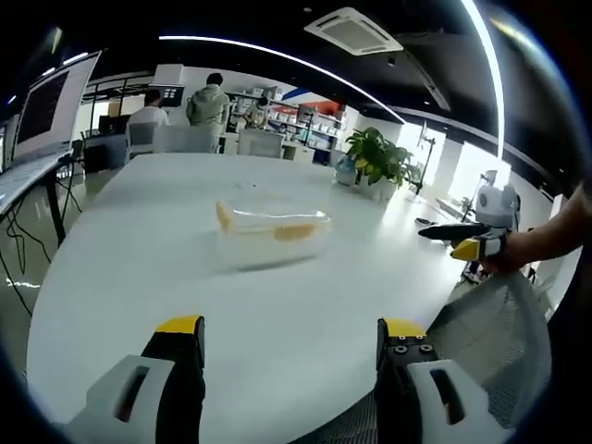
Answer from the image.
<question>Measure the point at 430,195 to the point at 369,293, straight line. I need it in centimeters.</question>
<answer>598.4 centimeters</answer>
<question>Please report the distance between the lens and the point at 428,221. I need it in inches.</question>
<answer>31.3 inches</answer>
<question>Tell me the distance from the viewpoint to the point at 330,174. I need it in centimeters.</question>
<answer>117.7 centimeters</answer>
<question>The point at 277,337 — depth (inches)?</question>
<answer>7.6 inches</answer>
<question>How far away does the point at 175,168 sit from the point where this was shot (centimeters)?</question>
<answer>64.0 centimeters</answer>
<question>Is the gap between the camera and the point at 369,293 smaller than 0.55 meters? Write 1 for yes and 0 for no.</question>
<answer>1</answer>
